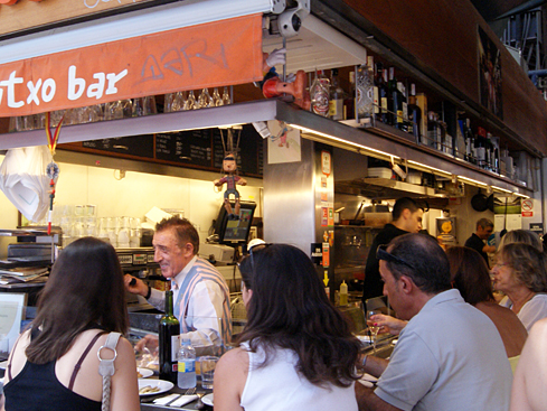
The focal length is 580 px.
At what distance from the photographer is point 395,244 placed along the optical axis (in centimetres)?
260

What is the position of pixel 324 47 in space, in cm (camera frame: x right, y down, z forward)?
(26, -79, 291)

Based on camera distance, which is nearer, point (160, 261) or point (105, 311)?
point (105, 311)

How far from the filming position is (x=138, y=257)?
5.07 m

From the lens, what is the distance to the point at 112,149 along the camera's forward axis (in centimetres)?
494

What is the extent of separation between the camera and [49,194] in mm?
3969

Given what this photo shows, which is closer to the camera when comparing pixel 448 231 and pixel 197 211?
pixel 197 211

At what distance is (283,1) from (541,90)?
380 inches

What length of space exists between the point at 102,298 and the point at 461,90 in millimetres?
3709

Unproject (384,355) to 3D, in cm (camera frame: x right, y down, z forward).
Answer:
(66, 89, 353)

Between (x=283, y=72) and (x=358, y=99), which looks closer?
(x=283, y=72)

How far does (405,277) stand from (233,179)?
1.74m

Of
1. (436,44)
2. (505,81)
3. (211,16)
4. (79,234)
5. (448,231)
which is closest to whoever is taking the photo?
(211,16)

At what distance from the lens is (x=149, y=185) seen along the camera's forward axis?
6.02m

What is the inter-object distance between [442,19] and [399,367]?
9.98 ft

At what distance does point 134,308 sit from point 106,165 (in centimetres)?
126

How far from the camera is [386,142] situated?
3817 mm

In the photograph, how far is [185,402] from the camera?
7.83ft

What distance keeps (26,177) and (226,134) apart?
2.84 meters

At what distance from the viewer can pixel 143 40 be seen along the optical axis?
8.45 feet

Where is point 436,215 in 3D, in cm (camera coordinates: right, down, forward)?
(280, 17, 1017)

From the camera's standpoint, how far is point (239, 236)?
21.8 feet

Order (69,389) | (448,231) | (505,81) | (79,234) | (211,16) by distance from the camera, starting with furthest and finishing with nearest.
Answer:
(448,231)
(505,81)
(79,234)
(211,16)
(69,389)
